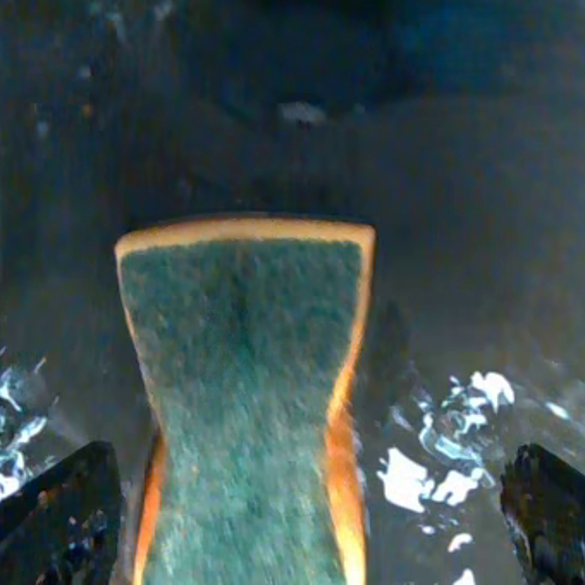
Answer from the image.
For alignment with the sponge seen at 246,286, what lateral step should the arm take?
Left 0.5 in.
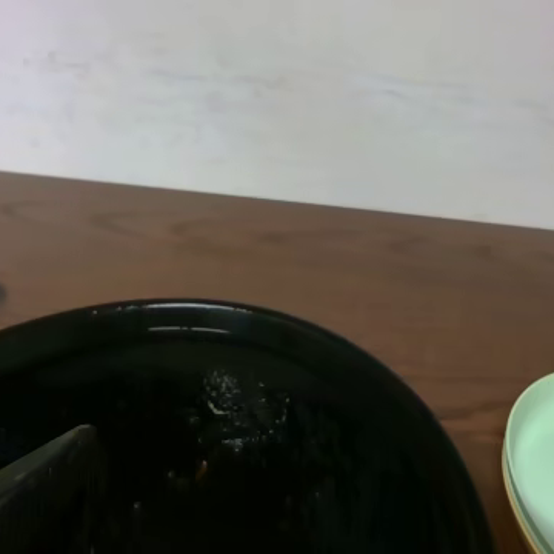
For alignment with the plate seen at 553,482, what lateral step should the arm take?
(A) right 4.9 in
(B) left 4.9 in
(A) right 4.9 in
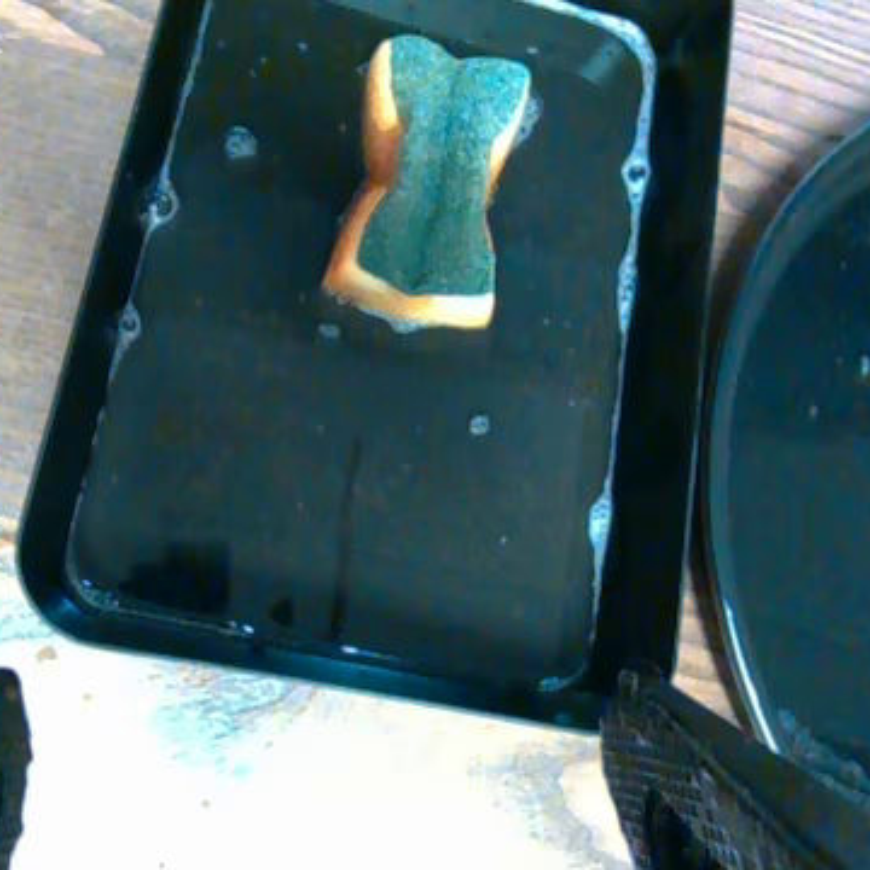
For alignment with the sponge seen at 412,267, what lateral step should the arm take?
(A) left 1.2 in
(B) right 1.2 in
(B) right 1.2 in
